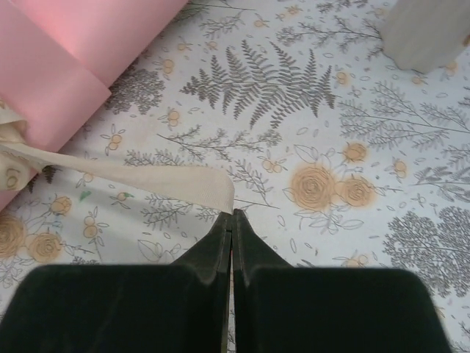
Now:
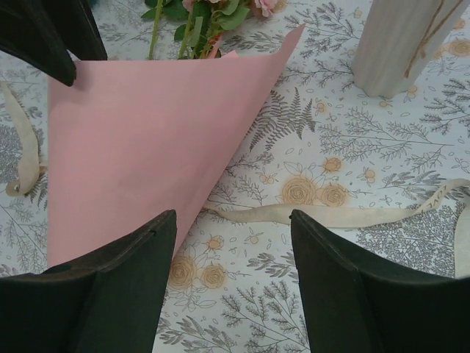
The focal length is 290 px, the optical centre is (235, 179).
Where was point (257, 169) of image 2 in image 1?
[259, 152]
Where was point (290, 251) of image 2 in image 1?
[301, 261]
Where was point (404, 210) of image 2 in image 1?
[439, 214]
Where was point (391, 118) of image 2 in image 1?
[425, 99]
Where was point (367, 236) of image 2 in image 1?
[396, 244]
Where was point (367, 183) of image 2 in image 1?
[397, 178]
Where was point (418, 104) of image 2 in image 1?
[457, 84]
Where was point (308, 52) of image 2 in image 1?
[327, 6]
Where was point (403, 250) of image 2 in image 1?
[438, 263]
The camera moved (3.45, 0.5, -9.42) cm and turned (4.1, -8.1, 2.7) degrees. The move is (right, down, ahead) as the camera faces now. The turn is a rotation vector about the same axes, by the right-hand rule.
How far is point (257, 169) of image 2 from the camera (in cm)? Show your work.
In image 1: (259, 152)
Lens distortion: small
With the camera's turn undone = (259, 152) rotated by (-4.1, 8.1, -2.7) degrees = (300, 170)
Parallax in x = 300 − 257 = 43 px
Pixels from centre = 300 − 235 = 65 px
Depth = (focal length × move right − pixels from centre × move ahead) ÷ parallax = (290 × 3.45 − 65 × (-9.42)) ÷ 43 = (1000.5 − (-612.3)) ÷ 43 = 1612.8 ÷ 43 = 37.5 cm
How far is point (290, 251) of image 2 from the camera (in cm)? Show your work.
In image 1: (301, 261)
Lens distortion: small
With the camera's turn undone = (301, 261) rotated by (-4.1, 8.1, -2.7) degrees = (353, 284)
Parallax in x = 353 − 290 = 63 px
Pixels from centre = 353 − 235 = 118 px
Depth = (focal length × move right − pixels from centre × move ahead) ÷ parallax = (290 × 3.45 − 118 × (-9.42)) ÷ 63 = (1000.5 − (-1111.56)) ÷ 63 = 2112.06 ÷ 63 = 33.5 cm
